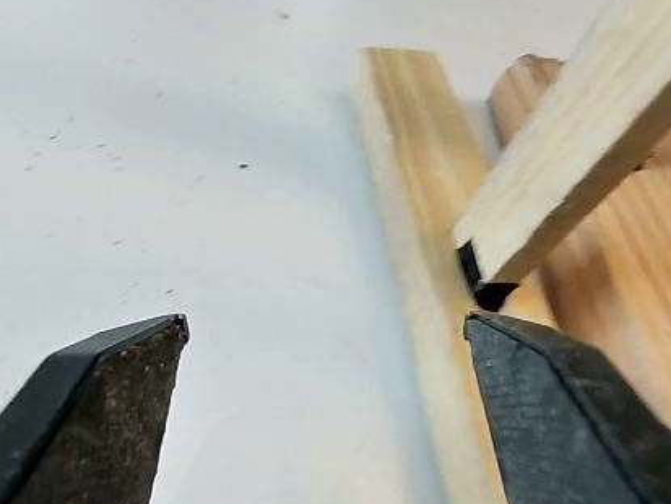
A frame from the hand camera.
Question: Pick the nearer of point (642, 269) and point (119, 121).
Answer: Point (642, 269)

Question: At what distance from the camera does point (548, 184) appear?
Answer: About 12.6 cm

Question: What's the z-distance of point (23, 420) from the camera?
Answer: About 5.6 cm

Question: Which lies at the greater depth: point (296, 378) or point (614, 223)?
Answer: Point (614, 223)

Question: Distance of point (397, 340) from the lens?
Answer: About 15.4 cm

